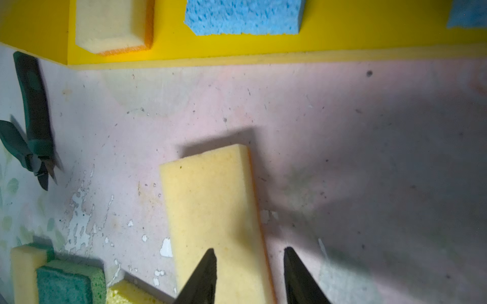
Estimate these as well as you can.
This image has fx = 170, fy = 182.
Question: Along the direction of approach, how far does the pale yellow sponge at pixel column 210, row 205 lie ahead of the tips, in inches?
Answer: 1.1 in.

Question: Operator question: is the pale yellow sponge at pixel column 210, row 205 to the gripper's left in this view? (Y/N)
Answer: Y.

